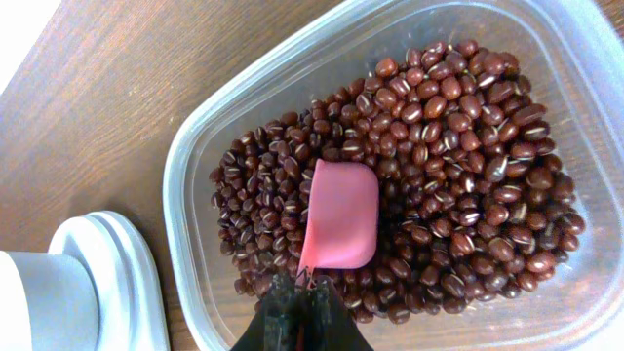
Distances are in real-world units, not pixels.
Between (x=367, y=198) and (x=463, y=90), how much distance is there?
0.159ft

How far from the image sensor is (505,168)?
9.8 centimetres

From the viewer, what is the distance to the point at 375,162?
12.1 cm

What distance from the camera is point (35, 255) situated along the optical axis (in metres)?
0.240

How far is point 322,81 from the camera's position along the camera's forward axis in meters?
0.124

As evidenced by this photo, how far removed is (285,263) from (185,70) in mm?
200

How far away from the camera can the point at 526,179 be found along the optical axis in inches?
3.85

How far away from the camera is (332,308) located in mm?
70

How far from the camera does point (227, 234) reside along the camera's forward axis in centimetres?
15.2

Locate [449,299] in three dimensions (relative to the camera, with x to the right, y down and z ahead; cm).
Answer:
(4.9, 4.3, 10.9)

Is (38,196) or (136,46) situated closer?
(136,46)

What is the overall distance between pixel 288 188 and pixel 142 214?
213 millimetres

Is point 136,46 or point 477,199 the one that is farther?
point 136,46

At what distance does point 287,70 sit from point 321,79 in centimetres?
1.5

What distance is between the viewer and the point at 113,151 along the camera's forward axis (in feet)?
1.061

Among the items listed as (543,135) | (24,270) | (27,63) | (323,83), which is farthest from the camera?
(27,63)

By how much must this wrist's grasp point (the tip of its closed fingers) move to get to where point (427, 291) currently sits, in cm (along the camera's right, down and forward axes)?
(4.3, 0.7, 1.8)

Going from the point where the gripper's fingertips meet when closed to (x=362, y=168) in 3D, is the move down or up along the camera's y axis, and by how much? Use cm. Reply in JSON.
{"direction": "up", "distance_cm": 3.7}

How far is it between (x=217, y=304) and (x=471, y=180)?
115mm

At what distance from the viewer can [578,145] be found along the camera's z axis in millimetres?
121

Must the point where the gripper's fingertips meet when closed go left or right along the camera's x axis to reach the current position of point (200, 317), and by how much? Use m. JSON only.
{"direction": "left", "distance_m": 0.046}

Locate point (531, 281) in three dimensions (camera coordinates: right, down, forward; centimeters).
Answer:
(7.1, 3.4, 10.0)

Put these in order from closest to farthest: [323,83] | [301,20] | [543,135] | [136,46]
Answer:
[543,135] → [323,83] → [301,20] → [136,46]

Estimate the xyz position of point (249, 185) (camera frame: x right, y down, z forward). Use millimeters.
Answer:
(-28, 5, 145)

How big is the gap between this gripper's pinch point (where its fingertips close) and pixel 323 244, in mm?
17

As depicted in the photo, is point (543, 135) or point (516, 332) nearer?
point (543, 135)

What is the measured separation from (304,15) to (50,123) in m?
0.411
